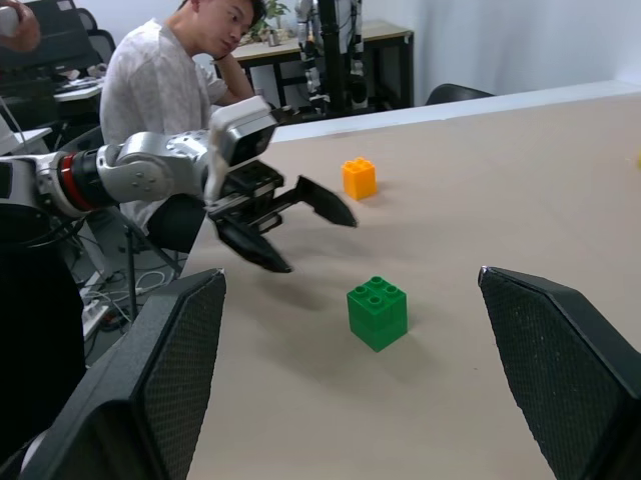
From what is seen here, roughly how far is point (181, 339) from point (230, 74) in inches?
42.18

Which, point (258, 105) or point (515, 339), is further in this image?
point (258, 105)

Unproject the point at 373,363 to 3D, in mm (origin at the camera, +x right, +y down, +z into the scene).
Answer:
(39, 83, 267)

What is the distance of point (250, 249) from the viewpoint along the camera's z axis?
309 millimetres

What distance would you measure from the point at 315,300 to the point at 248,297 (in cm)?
6.1

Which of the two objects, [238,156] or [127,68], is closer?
[238,156]

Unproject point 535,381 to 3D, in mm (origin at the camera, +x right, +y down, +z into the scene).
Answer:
(43, 28, 77)

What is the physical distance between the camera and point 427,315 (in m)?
0.30

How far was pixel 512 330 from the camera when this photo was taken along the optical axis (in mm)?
86

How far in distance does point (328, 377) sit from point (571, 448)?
206 millimetres

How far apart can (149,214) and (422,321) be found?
75.9 centimetres

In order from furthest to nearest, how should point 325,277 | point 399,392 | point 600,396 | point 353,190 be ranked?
1. point 353,190
2. point 325,277
3. point 399,392
4. point 600,396

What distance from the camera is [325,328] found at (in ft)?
0.99

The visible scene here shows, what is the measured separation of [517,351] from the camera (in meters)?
0.08

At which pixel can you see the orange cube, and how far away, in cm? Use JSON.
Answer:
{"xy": [360, 179], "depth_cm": 46.9}

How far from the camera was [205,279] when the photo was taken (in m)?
0.09

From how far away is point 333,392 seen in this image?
251mm

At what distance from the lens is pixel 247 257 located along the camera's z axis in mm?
316
